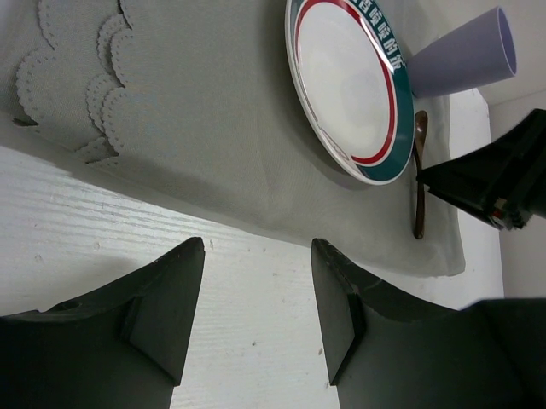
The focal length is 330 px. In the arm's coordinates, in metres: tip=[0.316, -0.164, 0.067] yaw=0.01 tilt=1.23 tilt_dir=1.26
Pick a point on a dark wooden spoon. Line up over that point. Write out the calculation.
Dark wooden spoon: pixel (421, 118)
Going straight down, the gripper lands at: (192, 254)
Gap right in the image ≈ 0.293 m
Gap up in the image ≈ 0.181 m
Image right, in the arm's axes = (cos(yaw), sin(yaw)) = (cos(0.01), sin(0.01)) = (1.000, 0.010)
Image up, in the arm's axes = (-sin(yaw), cos(yaw)) = (-0.010, 1.000)
Move = gap right * image right + gap up * image up = 0.293 * (1.000, 0.010) + 0.181 * (-0.010, 1.000) = (0.291, 0.184) m
Goal = tip + move = (0.316, -0.164) + (0.291, 0.184) = (0.607, 0.020) m
Distance to move = sqrt(0.291^2 + 0.184^2) = 0.344 m
Already lined up (within 0.02 m)? 0.344 >= 0.02, so no
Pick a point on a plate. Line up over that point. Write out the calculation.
Plate: pixel (347, 64)
Going straight down, the gripper lands at: (192, 254)
Gap right in the image ≈ 0.144 m
Gap up in the image ≈ 0.187 m
Image right, in the arm's axes = (cos(yaw), sin(yaw)) = (cos(0.01), sin(0.01)) = (1.000, 0.010)
Image up, in the arm's axes = (-sin(yaw), cos(yaw)) = (-0.010, 1.000)
Move = gap right * image right + gap up * image up = 0.144 * (1.000, 0.010) + 0.187 * (-0.010, 1.000) = (0.142, 0.188) m
Goal = tip + move = (0.316, -0.164) + (0.142, 0.188) = (0.458, 0.024) m
Distance to move = sqrt(0.142^2 + 0.188^2) = 0.236 m
Already lined up (within 0.02 m)? 0.236 >= 0.02, so no
